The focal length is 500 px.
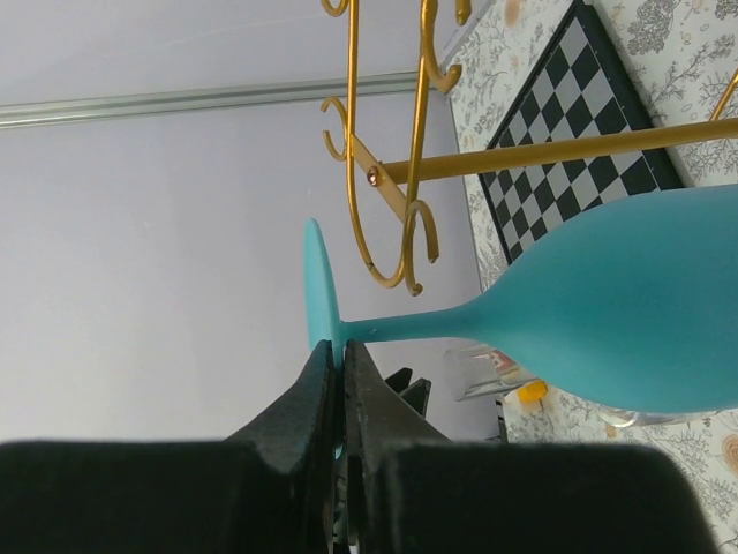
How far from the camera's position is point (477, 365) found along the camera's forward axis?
0.501 metres

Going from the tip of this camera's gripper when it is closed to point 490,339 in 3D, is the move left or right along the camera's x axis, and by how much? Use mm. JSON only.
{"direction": "right", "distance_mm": 48}

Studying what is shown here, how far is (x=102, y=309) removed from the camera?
868 mm

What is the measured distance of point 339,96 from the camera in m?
0.968

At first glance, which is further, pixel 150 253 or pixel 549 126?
pixel 150 253

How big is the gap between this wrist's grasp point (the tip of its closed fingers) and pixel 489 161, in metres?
0.132

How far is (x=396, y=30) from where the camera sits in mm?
812

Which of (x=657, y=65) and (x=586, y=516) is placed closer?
(x=586, y=516)

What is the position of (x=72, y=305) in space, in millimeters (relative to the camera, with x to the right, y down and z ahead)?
(-530, 50, 859)

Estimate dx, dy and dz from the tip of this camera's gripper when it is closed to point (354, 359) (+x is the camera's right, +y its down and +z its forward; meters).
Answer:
(0.005, -0.001, -0.031)

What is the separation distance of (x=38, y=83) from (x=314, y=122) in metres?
0.468

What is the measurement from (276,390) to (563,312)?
32.74 inches

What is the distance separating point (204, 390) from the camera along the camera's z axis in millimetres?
897

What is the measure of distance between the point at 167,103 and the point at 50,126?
21.3 centimetres

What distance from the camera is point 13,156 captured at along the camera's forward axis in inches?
33.48

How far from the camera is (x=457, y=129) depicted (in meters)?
0.919

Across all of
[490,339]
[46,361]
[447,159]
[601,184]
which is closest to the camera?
[490,339]

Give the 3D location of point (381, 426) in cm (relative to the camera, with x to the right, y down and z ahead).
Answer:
(0.2, 2.4, 8.0)

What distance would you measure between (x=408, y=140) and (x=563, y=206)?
18.40 inches

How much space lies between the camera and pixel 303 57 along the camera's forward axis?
84.6 cm

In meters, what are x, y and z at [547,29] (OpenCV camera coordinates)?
(0.220, -0.306, 0.627)

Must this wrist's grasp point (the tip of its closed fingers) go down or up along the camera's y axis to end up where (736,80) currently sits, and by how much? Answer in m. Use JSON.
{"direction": "up", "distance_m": 0.157}

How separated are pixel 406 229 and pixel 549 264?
58 millimetres

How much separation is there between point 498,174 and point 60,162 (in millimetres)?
758

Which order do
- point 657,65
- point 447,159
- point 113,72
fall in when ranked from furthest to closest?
1. point 113,72
2. point 657,65
3. point 447,159

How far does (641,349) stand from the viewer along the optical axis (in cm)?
14.4

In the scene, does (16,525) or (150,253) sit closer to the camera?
(16,525)
